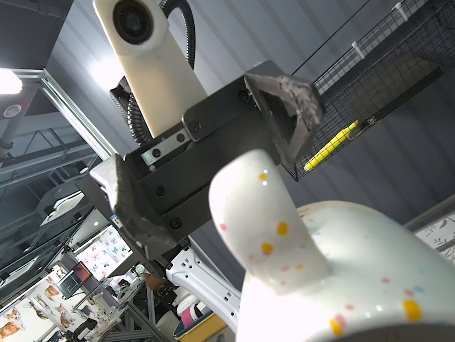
1. If a scanner swept across the photo starting from its left edge, which would it reach first, the handle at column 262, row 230 or the speckled mug?
The handle
2. To line the handle up horizontally with the speckled mug in the image, which way should it slide, right or left?
Right
3. If you scatter-plot the objects' pixel coordinates on matplotlib's default y-up axes without inverting them, which of the speckled mug or the handle is plotted lower?
The handle
4. Is the dish rack at column 378, row 66 most distant from the right or left edge of the photo?
Left
